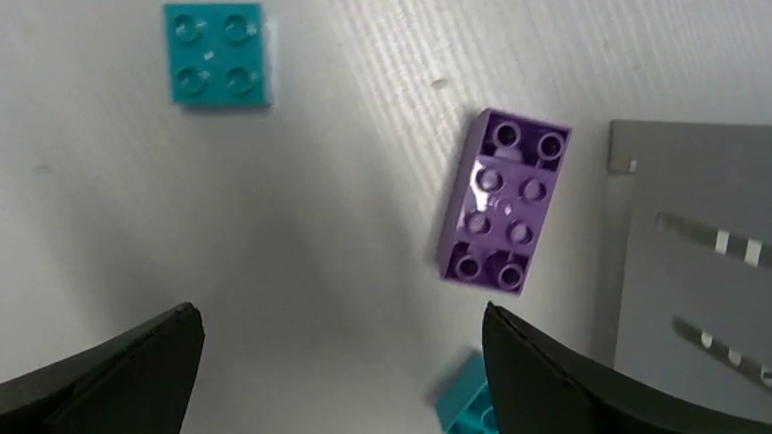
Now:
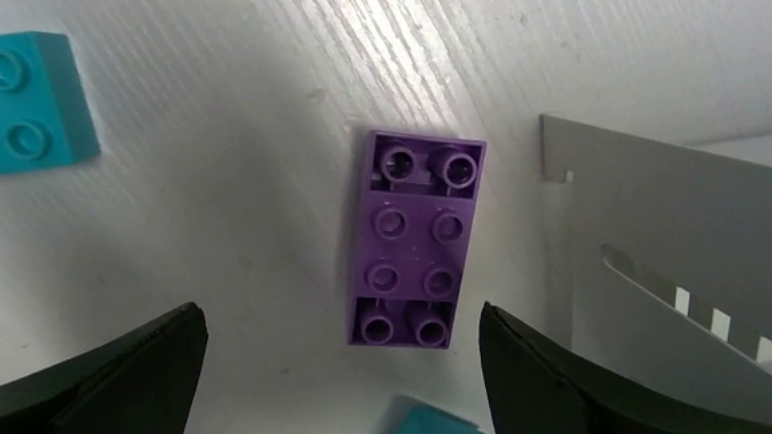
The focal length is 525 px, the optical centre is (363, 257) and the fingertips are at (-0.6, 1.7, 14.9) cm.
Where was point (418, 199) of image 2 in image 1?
[515, 166]
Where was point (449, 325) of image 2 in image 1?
[525, 272]
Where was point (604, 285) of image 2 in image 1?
[658, 244]
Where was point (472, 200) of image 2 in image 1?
[555, 173]
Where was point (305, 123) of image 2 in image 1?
[429, 102]
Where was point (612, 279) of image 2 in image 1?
[665, 239]
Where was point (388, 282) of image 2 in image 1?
[481, 229]
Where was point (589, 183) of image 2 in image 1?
[653, 167]
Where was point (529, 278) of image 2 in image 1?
[586, 249]
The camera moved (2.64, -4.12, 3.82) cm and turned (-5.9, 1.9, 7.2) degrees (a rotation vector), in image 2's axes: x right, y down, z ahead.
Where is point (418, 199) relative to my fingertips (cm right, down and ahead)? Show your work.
Same point in image 1: (515, 166)
Lens distortion: small
With the camera's turn undone = (515, 166) rotated by (5.9, -1.9, -7.2) degrees = (484, 93)
Disparity in y = 93 - 199 = -106 px
Pixels from centre = 93 - 257 = -164 px
Depth = (focal length * move down - pixels from centre * move ahead) / disparity = (525 * (-4.12) - (-164) * 3.82) / (-106) = (-2163 - (-626.48)) / (-106) = -1536.52 / (-106) = 14.5 cm
Right of the camera = (x - centre x) * depth / focal length = (418 - 363) * 14.5 / 525 = 1.5 cm
Down from the camera = (y - centre y) * depth / focal length = (199 - 257) * 14.5 / 525 = -1.6 cm
From the fingertips = (right, down, depth) - fingertips = (1.5, -1.6, 14.5) - (-0.6, 1.7, 14.9) = (2.1, -3.3, -0.4) cm
Between the fingers? no
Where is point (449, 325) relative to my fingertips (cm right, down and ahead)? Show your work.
Same point in image 1: (525, 272)
Lens distortion: small
With the camera's turn undone = (525, 272) rotated by (5.9, -1.9, -7.2) degrees = (504, 199)
Disparity in y = 199 - 325 = -126 px
Pixels from centre = 199 - 257 = -58 px
Depth = (focal length * move down - pixels from centre * move ahead) / disparity = (525 * (-4.12) - (-58) * 3.82) / (-126) = (-2163 - (-221.56)) / (-126) = -1941.44 / (-126) = 15.4 cm
Right of the camera = (x - centre x) * depth / focal length = (449 - 363) * 15.4 / 525 = 2.5 cm
Down from the camera = (y - centre y) * depth / focal length = (325 - 257) * 15.4 / 525 = 2.0 cm
From the fingertips = (right, down, depth) - fingertips = (2.5, 2.0, 15.4) - (-0.6, 1.7, 14.9) = (3.1, 0.3, 0.5) cm
Between the fingers? maybe
